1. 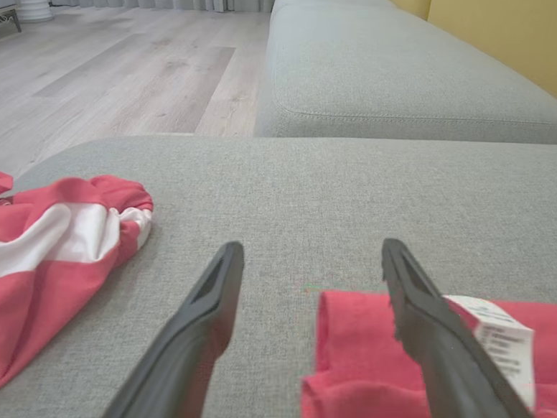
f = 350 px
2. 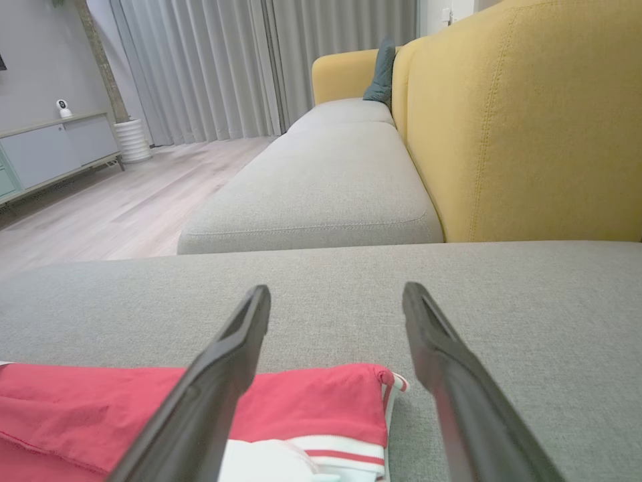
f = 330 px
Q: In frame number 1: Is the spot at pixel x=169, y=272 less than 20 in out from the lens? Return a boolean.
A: True
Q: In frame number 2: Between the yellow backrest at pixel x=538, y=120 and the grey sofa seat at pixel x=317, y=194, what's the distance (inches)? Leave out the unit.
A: 16.4
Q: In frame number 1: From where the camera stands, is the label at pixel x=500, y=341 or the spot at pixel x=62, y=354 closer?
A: label at pixel x=500, y=341
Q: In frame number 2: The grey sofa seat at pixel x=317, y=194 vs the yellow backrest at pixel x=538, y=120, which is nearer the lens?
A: yellow backrest
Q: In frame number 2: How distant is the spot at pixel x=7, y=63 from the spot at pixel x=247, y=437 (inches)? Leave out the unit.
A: 135.5
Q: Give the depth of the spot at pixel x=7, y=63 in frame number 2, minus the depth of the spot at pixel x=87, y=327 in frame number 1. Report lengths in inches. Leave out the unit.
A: 88.0
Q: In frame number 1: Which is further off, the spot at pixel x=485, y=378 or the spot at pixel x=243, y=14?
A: spot at pixel x=243, y=14
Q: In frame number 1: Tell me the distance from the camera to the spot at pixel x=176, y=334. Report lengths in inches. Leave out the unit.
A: 2.8
